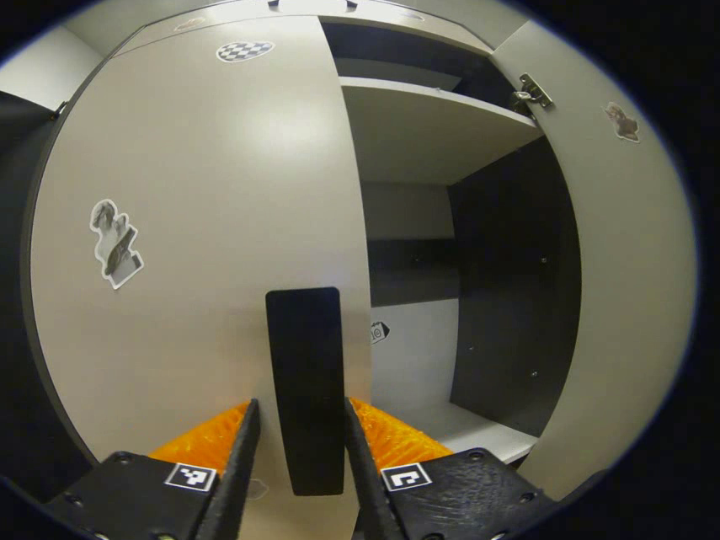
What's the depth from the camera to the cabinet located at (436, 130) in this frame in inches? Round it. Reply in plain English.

The cabinet located at (436, 130) has a depth from the camera of 10 inches.

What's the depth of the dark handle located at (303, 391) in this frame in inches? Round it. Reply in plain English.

The dark handle located at (303, 391) has a depth from the camera of 5 inches.

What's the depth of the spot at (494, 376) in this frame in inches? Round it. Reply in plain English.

The spot at (494, 376) has a depth from the camera of 14 inches.

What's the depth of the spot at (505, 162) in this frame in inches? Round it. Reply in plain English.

The spot at (505, 162) has a depth from the camera of 12 inches.

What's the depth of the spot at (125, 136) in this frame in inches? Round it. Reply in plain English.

The spot at (125, 136) has a depth from the camera of 4 inches.

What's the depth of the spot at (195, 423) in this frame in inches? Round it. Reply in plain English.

The spot at (195, 423) has a depth from the camera of 5 inches.

